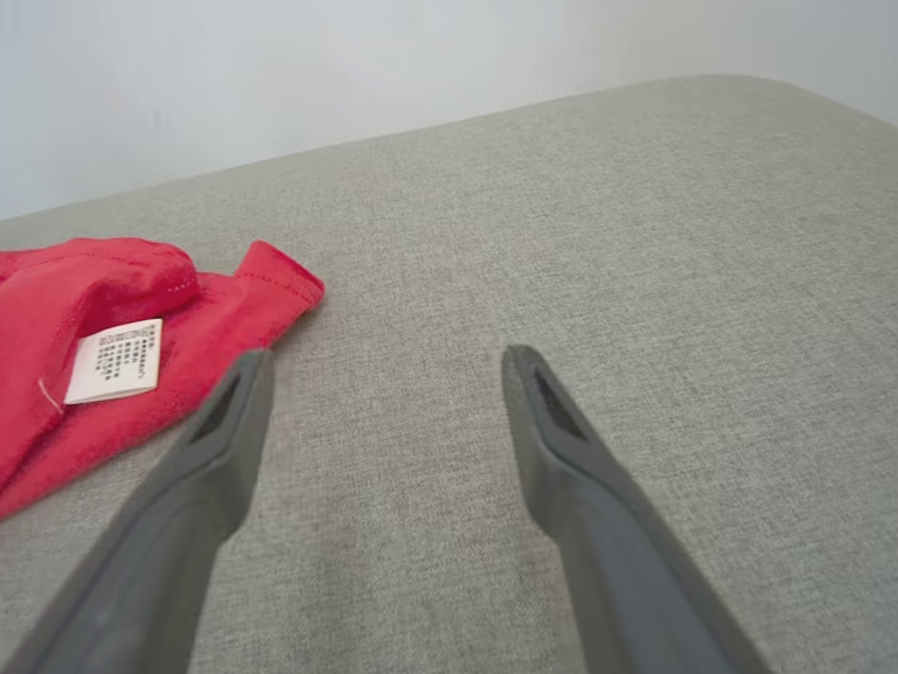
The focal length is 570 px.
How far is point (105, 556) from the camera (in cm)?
6.8
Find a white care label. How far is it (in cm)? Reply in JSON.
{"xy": [113, 372], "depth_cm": 19.0}
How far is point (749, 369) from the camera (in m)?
0.181
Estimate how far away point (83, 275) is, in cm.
20.5
